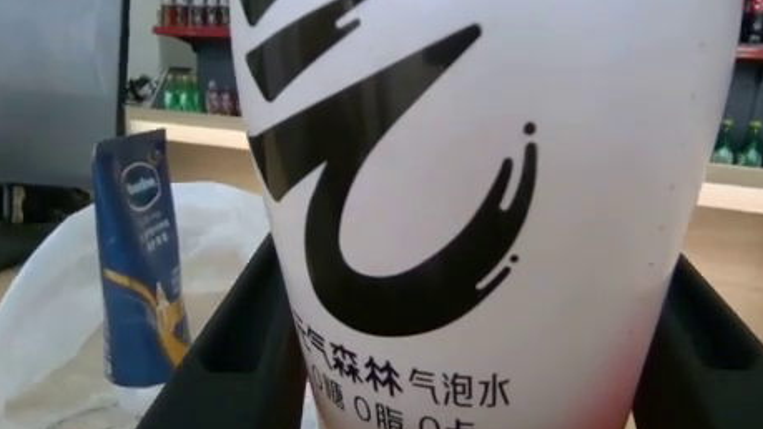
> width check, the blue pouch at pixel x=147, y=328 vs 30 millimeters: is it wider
yes
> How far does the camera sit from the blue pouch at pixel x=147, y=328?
364 millimeters
